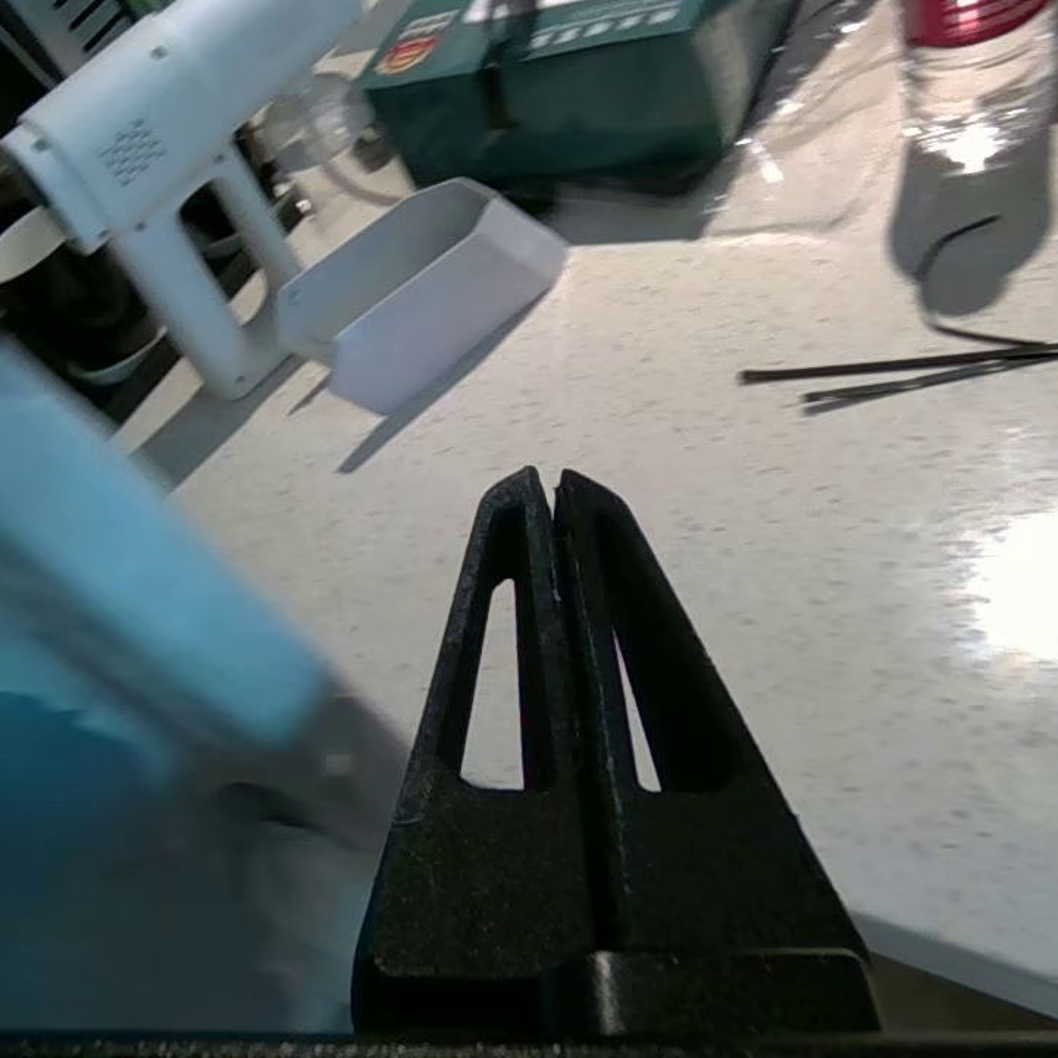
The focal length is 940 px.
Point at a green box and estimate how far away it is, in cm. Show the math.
Position in the image: (594, 85)
Edges: (366, 92), (753, 92)
Size in the image = 753 - 366 = 387 px
Physical size ≈ 22.6 cm
Depth = focal length · physical size / size in the image = 940 · 22.6 / 387 = 54.9 cm
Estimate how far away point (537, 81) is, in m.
0.522
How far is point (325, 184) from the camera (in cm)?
58.9
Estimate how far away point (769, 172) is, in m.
0.507
